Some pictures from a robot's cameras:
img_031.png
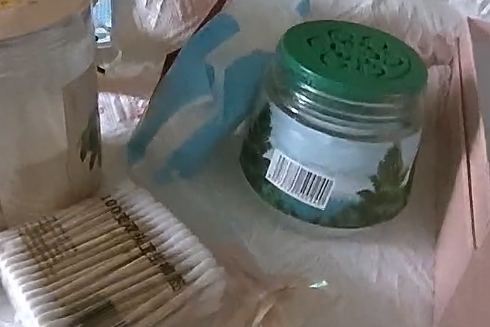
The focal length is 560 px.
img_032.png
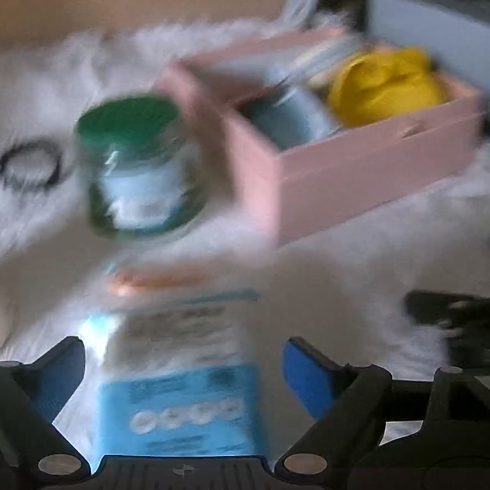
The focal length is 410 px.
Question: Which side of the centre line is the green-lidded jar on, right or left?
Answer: left

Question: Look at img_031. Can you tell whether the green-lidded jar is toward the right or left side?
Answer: right

